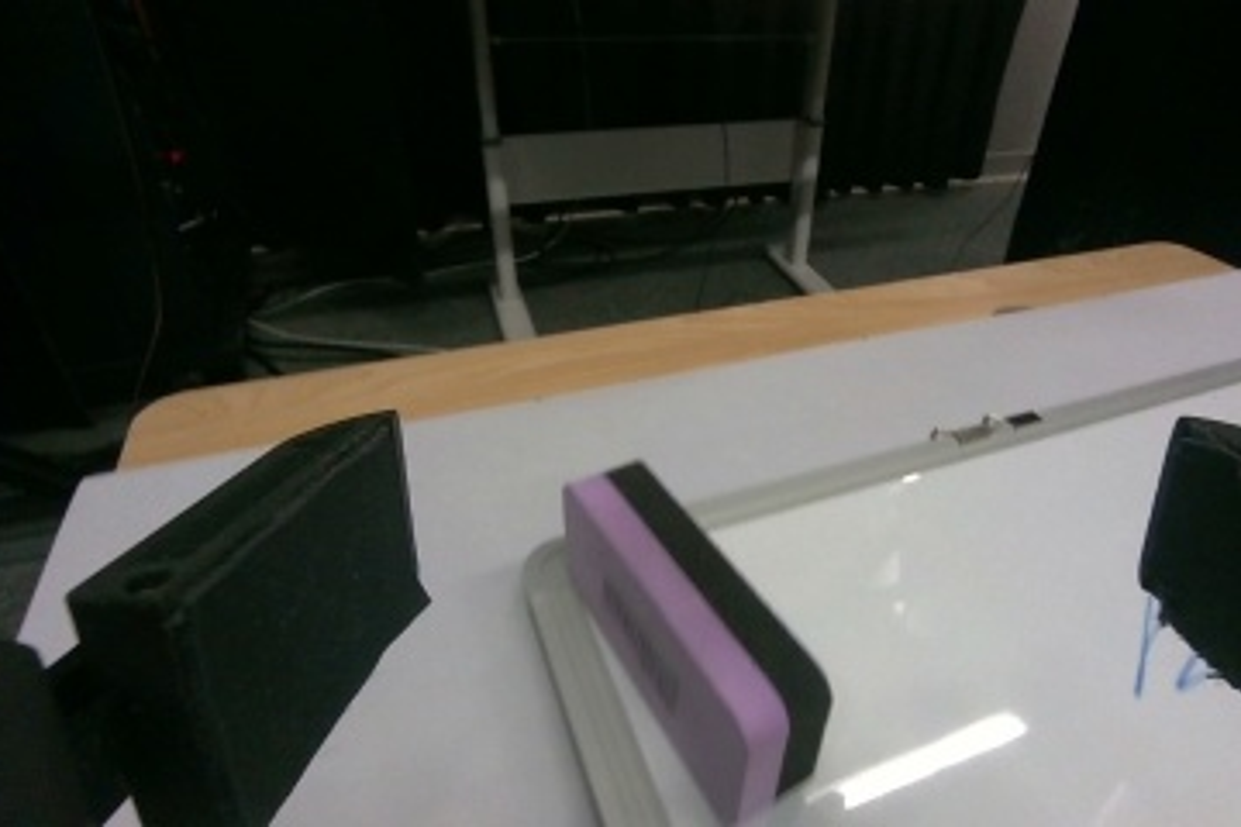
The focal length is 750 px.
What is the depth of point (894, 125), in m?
2.498
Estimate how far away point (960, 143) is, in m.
2.627
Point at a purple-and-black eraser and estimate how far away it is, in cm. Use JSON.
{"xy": [729, 680], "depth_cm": 18.5}
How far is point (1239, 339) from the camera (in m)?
0.474
